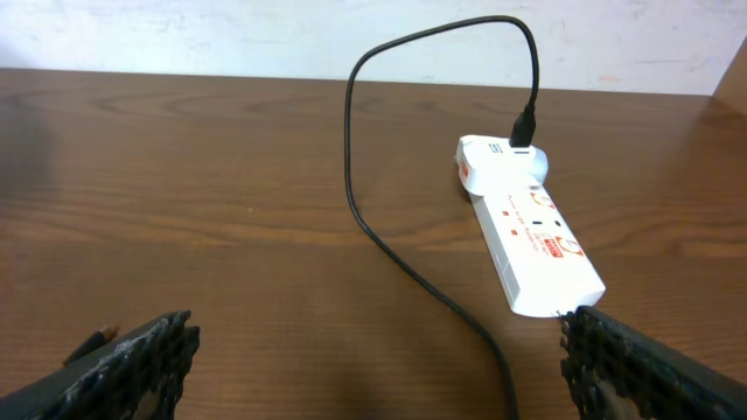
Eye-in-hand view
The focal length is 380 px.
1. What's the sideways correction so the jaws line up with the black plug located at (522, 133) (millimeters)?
122 millimeters to the right
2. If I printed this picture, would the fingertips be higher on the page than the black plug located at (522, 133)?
no
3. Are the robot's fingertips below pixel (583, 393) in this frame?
no
